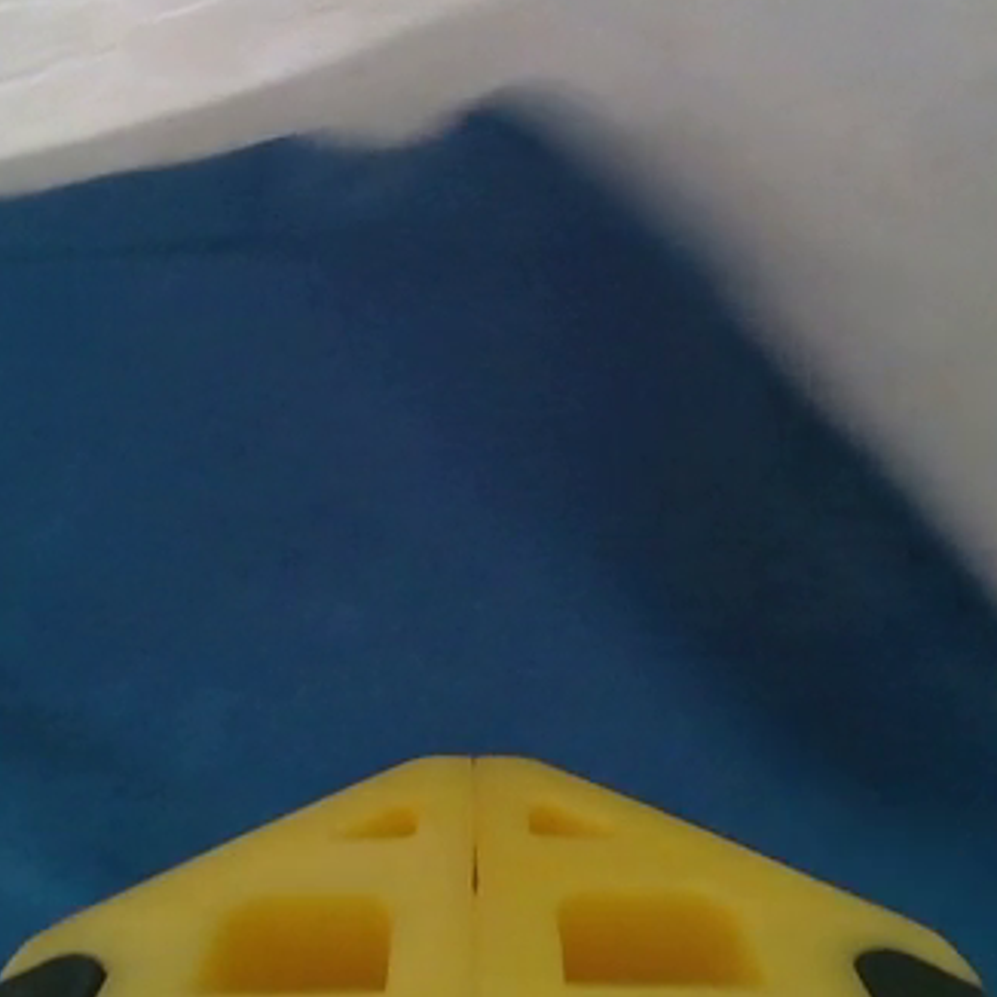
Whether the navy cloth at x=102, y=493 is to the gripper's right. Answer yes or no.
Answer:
no
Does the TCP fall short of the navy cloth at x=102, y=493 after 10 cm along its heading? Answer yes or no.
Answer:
no
